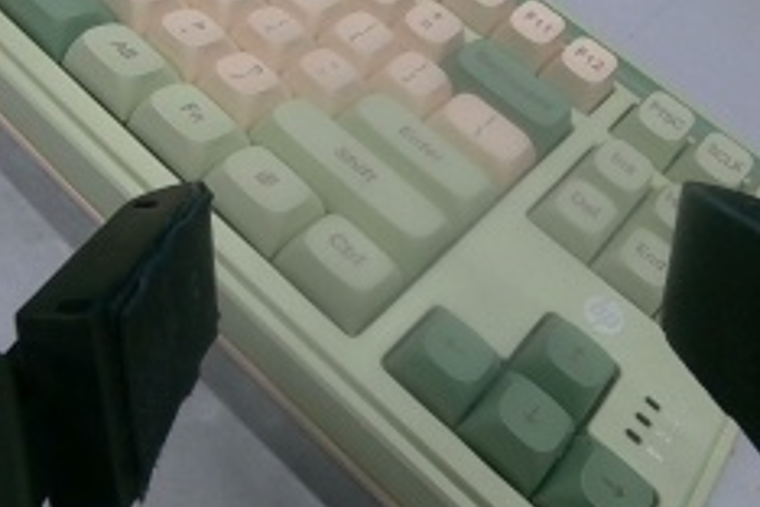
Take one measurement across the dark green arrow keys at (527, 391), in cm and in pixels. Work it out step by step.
Actual span: about 5.4 cm
Edge pixels: (438, 309), (651, 505)
Span in pixels = sqrt((651 - 438)^2 + (505 - 309)^2) = 289 px
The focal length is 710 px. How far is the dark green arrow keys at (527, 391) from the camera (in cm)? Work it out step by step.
Distance from the camera = focal length * actual span / span in pixels = 710 * 5.4 / 289 = 13.3 cm
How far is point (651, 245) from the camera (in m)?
0.17
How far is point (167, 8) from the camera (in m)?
0.18
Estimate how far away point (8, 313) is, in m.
0.14
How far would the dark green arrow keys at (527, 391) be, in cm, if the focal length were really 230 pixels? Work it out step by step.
Distance from the camera = focal length * actual span / span in pixels = 230 * 5.4 / 289 = 4.3 cm
